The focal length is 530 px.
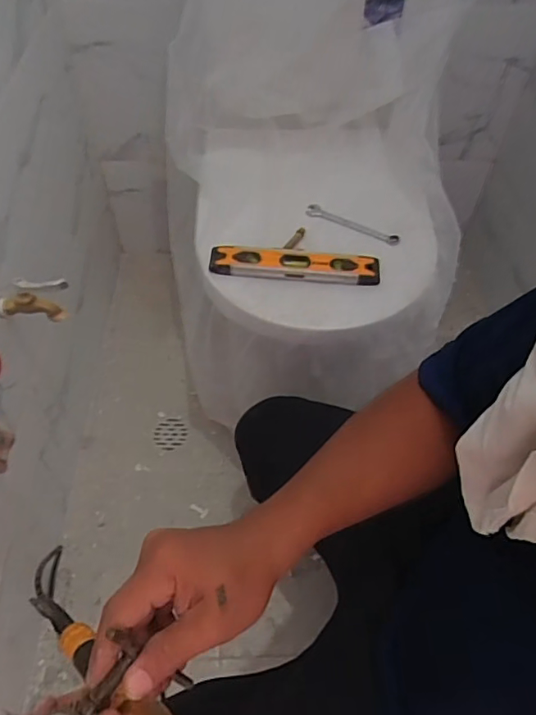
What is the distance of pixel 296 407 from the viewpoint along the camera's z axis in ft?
2.437

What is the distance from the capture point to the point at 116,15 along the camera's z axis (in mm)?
900

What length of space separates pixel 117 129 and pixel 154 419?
0.582 metres

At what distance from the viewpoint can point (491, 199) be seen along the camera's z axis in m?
1.230

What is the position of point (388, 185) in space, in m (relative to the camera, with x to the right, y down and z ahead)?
(0.178, -0.254, 0.782)

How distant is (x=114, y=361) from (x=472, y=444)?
0.844 meters

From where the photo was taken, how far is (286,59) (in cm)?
75.4

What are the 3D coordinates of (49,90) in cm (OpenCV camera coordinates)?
(-36.9, -45.1, 89.4)

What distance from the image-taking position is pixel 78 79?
0.951 meters

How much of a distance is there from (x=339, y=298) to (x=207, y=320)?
7.61 inches

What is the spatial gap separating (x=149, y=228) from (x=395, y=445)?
0.977 metres

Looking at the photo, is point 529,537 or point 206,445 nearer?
point 529,537

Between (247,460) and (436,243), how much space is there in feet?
1.279

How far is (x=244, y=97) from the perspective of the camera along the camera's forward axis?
804 mm

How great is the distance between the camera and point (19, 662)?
2.603 ft

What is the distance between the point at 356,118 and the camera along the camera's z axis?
82.9cm

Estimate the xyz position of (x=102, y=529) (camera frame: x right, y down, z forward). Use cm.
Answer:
(-28.4, 29.3, 90.4)

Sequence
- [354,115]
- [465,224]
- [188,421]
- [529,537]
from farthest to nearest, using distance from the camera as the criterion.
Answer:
[465,224] → [188,421] → [354,115] → [529,537]

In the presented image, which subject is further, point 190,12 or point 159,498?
point 159,498

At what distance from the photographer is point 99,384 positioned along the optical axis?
105.0 centimetres

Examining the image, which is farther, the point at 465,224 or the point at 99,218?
the point at 465,224

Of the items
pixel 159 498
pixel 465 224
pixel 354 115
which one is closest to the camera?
pixel 354 115

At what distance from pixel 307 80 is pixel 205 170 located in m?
0.202
